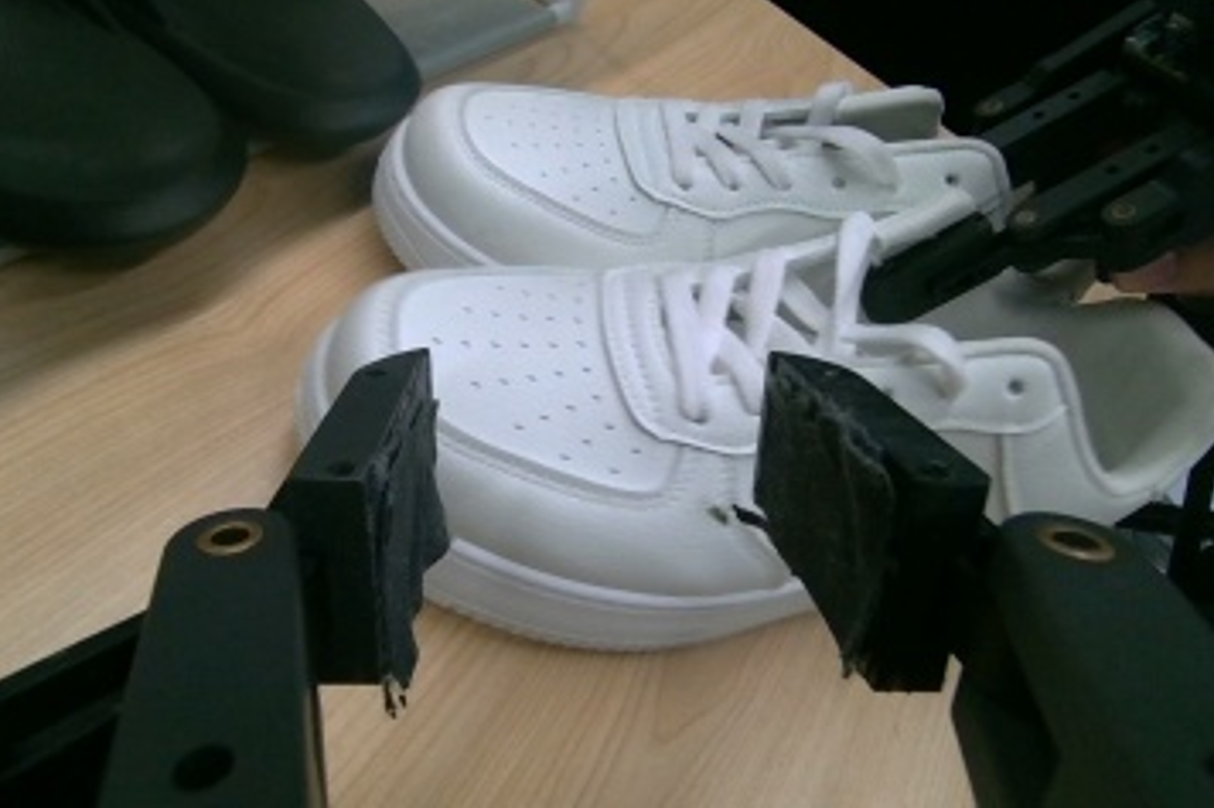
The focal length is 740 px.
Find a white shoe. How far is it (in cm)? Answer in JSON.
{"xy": [526, 175], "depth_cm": 23.8}
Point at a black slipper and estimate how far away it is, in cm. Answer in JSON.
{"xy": [1, 114], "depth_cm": 20.5}
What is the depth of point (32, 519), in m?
0.18
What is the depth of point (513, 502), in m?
0.18
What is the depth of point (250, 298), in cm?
24.3
